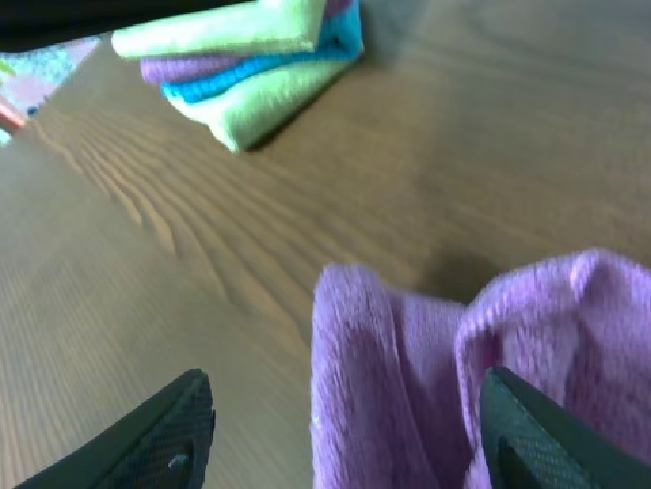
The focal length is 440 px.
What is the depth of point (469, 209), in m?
0.22
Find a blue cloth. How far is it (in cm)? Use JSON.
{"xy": [341, 46], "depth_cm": 31.3}
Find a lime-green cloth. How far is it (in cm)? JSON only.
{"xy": [266, 26], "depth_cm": 26.0}
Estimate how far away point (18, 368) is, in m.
0.33
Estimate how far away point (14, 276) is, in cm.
41.7
